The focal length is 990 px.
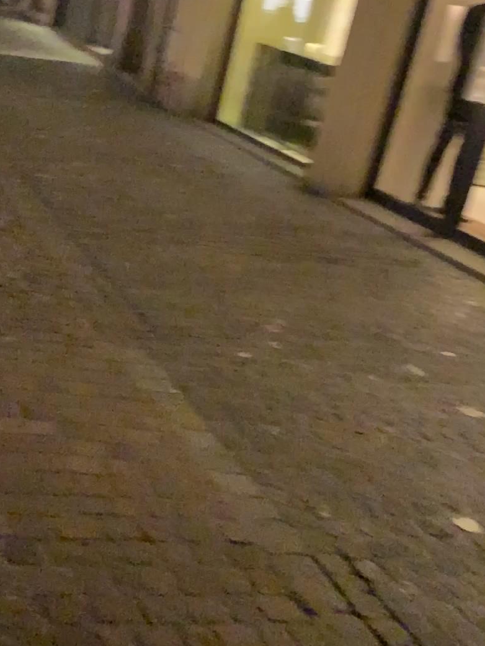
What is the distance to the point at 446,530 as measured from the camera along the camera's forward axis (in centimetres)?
298

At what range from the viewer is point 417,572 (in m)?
2.70

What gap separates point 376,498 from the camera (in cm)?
308

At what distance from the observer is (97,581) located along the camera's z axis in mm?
2230

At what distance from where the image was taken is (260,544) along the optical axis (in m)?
2.62

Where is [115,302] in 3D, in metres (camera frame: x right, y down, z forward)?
(-0.55, -0.09, 4.25)

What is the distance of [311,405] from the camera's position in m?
3.67

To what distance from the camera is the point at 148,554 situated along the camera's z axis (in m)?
2.41

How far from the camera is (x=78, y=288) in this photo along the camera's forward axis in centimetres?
429

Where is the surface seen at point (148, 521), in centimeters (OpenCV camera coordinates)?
(-25, 52, 256)

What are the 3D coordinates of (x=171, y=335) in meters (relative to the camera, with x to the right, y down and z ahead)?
(-0.29, 0.05, 4.03)

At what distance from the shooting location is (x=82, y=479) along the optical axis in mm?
2668
